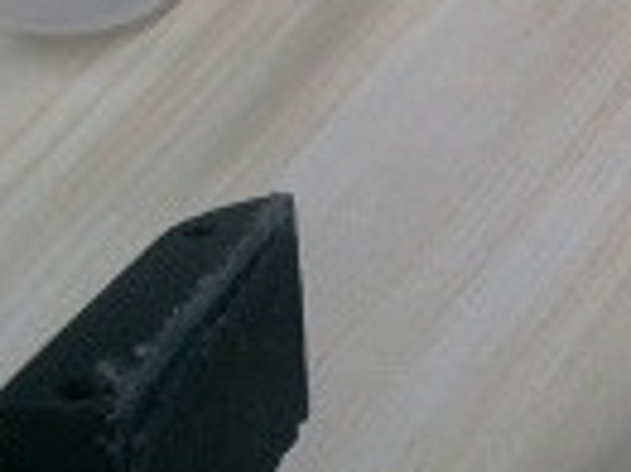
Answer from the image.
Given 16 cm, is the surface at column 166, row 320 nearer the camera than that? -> yes
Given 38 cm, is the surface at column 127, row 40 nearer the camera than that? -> yes
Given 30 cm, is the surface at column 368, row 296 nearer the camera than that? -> yes
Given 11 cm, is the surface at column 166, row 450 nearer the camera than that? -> yes
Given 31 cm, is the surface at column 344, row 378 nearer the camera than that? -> yes
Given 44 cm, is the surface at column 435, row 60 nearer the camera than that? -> yes
